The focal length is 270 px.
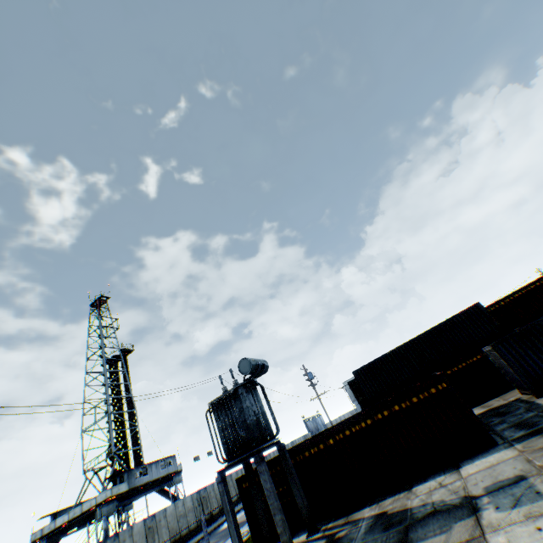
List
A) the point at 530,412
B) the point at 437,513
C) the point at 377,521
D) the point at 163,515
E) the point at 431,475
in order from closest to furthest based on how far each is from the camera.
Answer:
the point at 437,513
the point at 377,521
the point at 431,475
the point at 530,412
the point at 163,515

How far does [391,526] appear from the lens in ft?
28.3

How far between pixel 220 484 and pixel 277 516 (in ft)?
9.15

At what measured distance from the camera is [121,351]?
142 ft

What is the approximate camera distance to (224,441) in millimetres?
12844

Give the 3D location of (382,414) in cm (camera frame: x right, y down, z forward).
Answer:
(522, 674, 1280)

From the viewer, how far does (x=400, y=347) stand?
24141mm

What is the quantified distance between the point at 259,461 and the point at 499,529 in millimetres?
7932

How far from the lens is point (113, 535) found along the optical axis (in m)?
22.1

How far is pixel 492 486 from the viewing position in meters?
7.88

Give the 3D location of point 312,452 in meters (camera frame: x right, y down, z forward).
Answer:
(2.07, 9.10, 13.63)

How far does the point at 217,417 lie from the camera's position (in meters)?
13.4

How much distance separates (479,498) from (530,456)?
2482mm

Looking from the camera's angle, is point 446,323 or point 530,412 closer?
point 530,412

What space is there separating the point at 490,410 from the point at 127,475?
33893 millimetres

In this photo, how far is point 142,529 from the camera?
2400 cm

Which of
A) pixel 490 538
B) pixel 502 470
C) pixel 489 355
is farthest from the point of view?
pixel 489 355

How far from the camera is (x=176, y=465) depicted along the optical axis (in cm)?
3406

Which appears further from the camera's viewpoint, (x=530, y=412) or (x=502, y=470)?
(x=530, y=412)

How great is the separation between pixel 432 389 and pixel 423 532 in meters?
5.99

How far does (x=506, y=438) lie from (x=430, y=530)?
6219 mm

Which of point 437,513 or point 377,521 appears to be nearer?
point 437,513

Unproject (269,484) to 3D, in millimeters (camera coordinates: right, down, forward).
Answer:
(-84, 8492, 10805)
